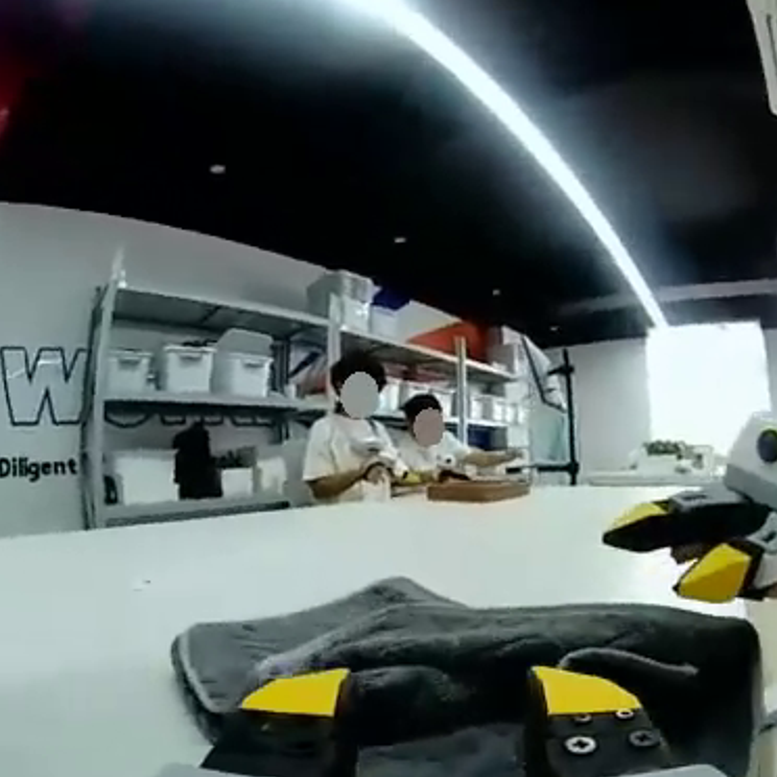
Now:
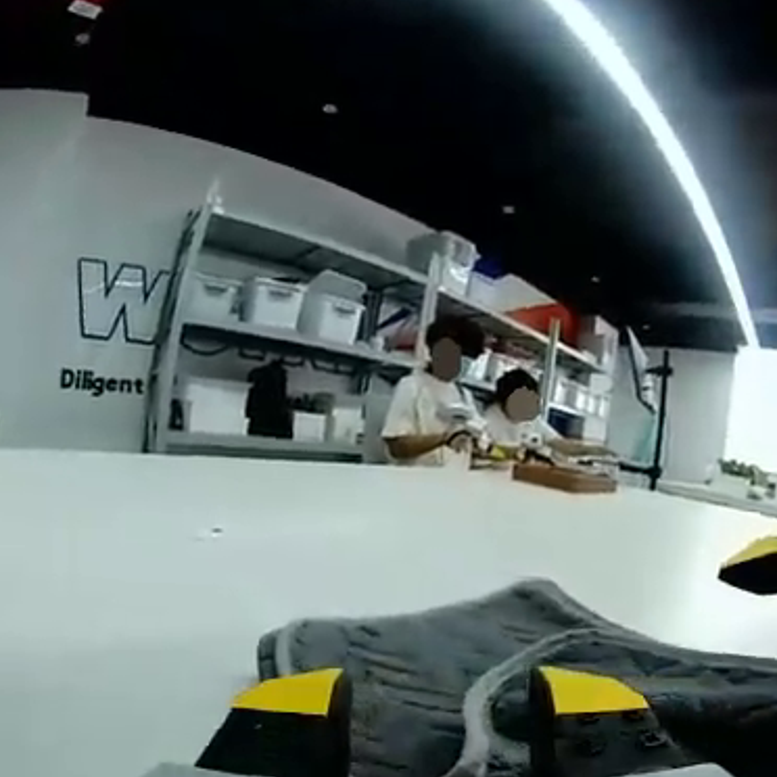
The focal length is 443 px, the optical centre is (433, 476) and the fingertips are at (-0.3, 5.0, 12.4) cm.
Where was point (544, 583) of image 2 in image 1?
[397, 580]
